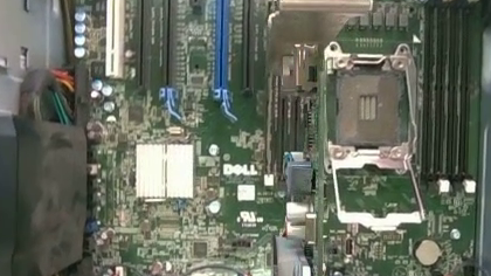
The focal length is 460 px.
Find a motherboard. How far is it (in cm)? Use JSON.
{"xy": [264, 107], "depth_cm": 36.3}
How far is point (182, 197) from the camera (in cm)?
36.0
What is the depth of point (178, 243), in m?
0.364
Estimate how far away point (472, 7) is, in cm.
36.0
